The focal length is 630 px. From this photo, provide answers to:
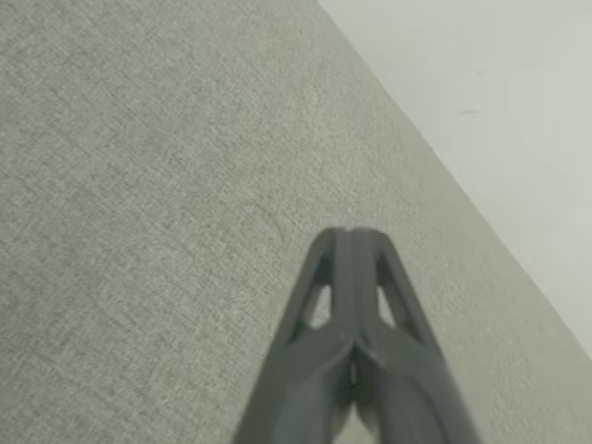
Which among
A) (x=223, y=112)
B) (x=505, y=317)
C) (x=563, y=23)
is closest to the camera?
(x=223, y=112)

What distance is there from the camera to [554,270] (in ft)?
2.54

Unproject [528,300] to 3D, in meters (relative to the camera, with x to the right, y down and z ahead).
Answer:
(0.186, 0.063, 0.489)

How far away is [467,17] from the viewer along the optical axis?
60.8cm

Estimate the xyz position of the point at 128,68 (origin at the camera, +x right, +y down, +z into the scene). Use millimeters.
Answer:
(-59, -54, 226)

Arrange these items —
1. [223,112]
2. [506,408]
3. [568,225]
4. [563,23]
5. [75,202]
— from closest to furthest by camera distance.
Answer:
1. [75,202]
2. [223,112]
3. [506,408]
4. [563,23]
5. [568,225]

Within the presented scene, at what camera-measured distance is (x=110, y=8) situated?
9.19 inches

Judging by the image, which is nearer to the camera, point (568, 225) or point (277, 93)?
point (277, 93)

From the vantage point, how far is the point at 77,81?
0.21m

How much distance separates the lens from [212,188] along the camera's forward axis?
231 mm

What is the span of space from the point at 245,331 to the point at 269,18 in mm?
192

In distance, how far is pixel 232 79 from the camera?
27.6cm

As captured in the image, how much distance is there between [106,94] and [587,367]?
49.0 cm

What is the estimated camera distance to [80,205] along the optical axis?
0.613ft

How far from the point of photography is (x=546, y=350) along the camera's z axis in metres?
0.46

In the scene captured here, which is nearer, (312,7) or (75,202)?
(75,202)

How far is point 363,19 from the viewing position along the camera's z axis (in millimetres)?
625

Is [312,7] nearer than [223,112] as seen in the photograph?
No

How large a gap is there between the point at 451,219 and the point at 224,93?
0.707 feet

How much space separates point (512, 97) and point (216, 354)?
543mm

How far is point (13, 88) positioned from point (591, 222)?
69.2 centimetres

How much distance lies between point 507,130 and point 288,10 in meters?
0.39

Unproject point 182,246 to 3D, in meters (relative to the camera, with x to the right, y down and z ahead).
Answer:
(-0.037, 0.008, 0.210)
